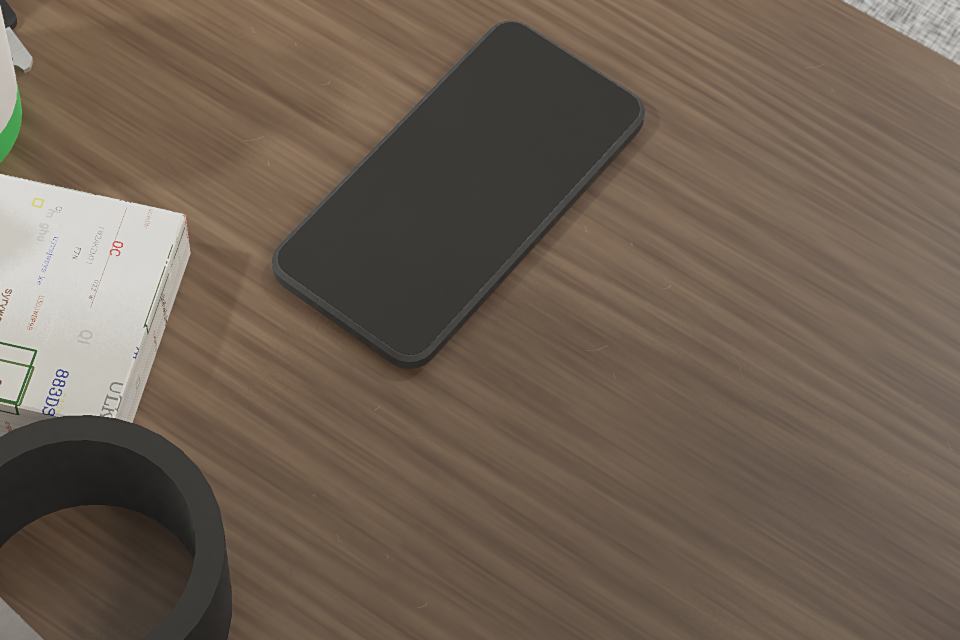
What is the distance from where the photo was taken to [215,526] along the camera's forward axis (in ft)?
2.510

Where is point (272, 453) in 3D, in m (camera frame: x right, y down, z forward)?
(-0.071, 0.046, 0.832)

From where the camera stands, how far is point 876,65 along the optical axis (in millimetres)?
924

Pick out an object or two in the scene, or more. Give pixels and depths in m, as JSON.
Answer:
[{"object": "phone", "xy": [458, 193], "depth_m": 0.878}]

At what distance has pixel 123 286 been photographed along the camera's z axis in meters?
0.831

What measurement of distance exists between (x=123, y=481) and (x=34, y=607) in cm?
5.1

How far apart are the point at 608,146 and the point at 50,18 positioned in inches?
8.59

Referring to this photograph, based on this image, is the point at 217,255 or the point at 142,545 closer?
the point at 142,545

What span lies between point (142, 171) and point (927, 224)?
0.288 metres

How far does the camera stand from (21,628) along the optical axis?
0.595m

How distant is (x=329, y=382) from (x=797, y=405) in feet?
0.538

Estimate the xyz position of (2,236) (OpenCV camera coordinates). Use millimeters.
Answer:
(-165, -29, 839)

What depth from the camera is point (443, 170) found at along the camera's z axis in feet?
2.897

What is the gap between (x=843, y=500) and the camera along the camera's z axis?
83.2cm

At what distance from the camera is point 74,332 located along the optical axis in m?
0.821

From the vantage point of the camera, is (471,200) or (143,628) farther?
(471,200)

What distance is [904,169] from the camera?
901 millimetres

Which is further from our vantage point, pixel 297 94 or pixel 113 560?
pixel 297 94
